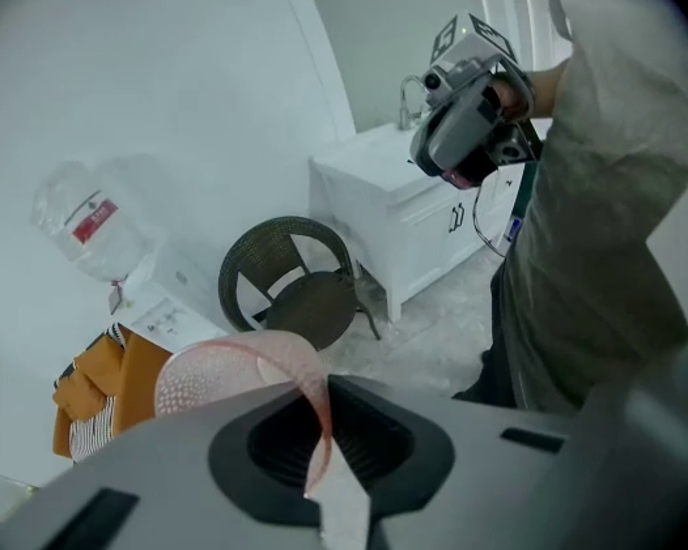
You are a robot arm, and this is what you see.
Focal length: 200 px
Tell me which of point x=308, y=323 and point x=385, y=325 sits nearer to the lens.
Answer: It looks like point x=308, y=323 is nearer.
Need to know if point x=240, y=146 is further from the camera than point x=187, y=263.
Answer: No
Point x=293, y=137 or point x=379, y=342: which one is nearer the camera?
Answer: Point x=293, y=137 is closest.
For this image, is point x=444, y=293 less than 2000 mm away from the camera?
Answer: Yes
Quick check: how far is point x=187, y=263 from point x=379, y=342?
Answer: That's roughly 1054 mm.
